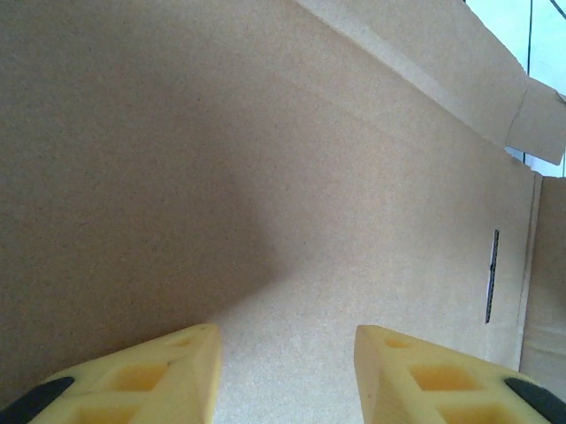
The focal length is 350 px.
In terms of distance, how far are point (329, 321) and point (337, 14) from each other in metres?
0.111

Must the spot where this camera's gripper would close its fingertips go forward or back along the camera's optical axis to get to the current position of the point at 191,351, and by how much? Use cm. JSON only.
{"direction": "back", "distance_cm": 1.9}

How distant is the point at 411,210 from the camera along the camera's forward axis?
159 millimetres

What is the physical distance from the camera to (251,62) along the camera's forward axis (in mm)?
103

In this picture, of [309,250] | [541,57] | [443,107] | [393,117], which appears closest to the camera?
[309,250]

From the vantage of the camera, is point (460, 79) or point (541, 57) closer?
point (460, 79)

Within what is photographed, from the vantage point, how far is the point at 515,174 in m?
0.237

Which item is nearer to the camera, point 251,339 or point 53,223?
point 53,223

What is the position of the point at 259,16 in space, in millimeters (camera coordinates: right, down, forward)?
(-7, -59, 104)

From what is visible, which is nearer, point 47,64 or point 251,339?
point 47,64

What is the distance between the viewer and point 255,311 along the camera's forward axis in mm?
108

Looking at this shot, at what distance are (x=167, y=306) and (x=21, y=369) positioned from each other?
0.104 ft

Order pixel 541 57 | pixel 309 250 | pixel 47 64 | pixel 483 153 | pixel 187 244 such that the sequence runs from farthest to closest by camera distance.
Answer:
pixel 541 57
pixel 483 153
pixel 309 250
pixel 187 244
pixel 47 64

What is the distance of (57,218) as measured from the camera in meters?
0.075

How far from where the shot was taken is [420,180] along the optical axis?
0.534 feet

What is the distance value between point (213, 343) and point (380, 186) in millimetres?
92

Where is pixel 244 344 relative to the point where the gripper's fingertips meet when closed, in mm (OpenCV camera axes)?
(-13, 5, 12)

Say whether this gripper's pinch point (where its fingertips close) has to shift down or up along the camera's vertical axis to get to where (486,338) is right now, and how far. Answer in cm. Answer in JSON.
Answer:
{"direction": "down", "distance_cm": 4.4}

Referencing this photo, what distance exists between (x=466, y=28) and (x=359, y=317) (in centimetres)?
16.2

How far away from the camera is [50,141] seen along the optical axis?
0.073m

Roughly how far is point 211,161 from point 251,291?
0.041 meters

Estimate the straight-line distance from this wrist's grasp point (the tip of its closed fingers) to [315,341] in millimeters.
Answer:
34

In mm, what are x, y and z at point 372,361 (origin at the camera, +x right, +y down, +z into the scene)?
(21, 33, 78)

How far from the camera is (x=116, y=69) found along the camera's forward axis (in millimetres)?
81

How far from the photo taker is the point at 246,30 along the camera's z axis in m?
0.102

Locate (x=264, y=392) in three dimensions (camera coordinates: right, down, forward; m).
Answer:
(-0.005, 0.057, 0.111)
